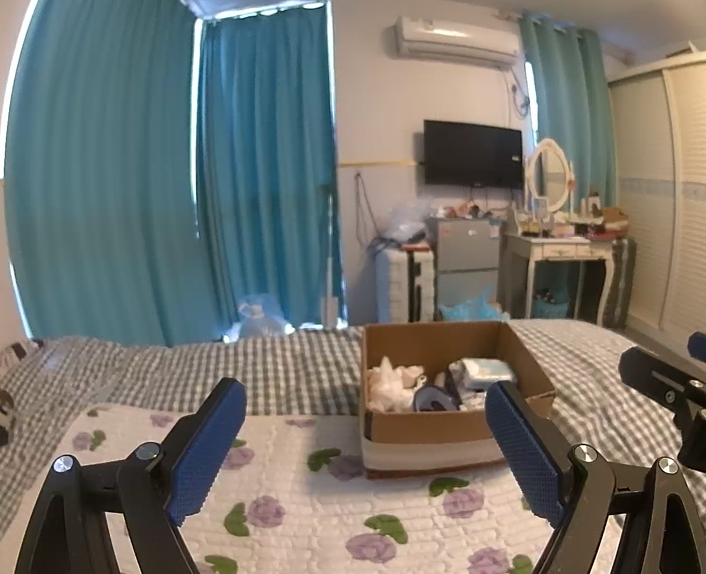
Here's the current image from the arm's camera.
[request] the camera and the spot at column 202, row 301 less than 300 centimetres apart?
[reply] yes
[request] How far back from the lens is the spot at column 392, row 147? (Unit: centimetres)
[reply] 201.8 centimetres
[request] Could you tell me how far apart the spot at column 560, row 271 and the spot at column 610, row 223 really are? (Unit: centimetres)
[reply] 54.9 centimetres
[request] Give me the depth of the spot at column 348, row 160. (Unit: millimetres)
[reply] 2047 millimetres
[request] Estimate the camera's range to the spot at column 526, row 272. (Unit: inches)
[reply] 73.9 inches
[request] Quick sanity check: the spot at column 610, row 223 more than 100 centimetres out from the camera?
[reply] yes
